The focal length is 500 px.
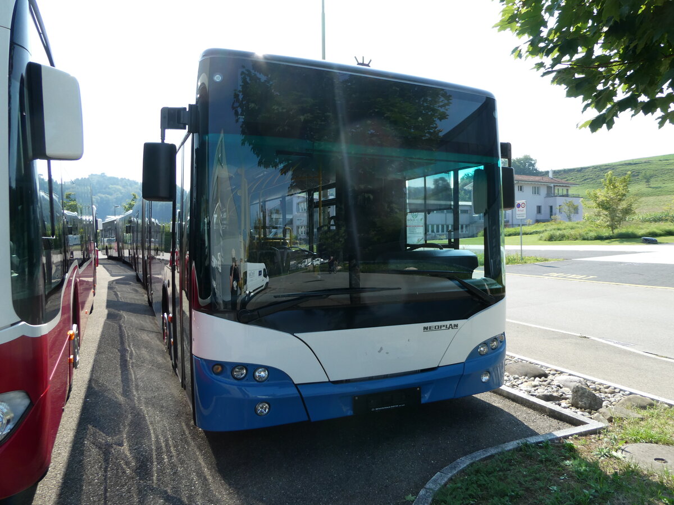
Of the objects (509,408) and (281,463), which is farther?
(509,408)

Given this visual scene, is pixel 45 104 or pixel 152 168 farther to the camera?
pixel 152 168

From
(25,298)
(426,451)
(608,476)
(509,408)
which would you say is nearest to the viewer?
(25,298)

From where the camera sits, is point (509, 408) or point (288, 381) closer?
point (288, 381)

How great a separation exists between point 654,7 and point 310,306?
2.87 m

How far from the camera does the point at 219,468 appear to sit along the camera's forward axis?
3.77 meters

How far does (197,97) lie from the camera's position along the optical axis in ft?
12.1

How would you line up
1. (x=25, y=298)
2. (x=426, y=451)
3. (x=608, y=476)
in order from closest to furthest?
(x=25, y=298) → (x=608, y=476) → (x=426, y=451)

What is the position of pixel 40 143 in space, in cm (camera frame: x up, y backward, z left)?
(60, -274, 163)

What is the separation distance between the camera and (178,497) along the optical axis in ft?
11.0

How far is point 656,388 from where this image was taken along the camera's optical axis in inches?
224

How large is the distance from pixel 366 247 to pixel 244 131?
1265 millimetres

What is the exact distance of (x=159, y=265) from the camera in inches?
292

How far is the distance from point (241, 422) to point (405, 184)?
88.4 inches

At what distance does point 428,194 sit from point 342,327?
4.54 feet

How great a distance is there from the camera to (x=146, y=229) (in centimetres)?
1053

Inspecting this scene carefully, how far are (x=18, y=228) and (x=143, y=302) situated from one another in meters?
11.3

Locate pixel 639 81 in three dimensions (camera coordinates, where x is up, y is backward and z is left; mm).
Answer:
(1109, -3242, -1962)

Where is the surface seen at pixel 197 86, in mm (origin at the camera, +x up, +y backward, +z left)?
(1232, -3697, 1028)

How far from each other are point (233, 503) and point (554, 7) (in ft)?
12.9

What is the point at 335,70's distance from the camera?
13.0ft

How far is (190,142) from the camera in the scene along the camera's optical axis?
3904mm

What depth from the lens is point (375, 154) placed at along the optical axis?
399 centimetres
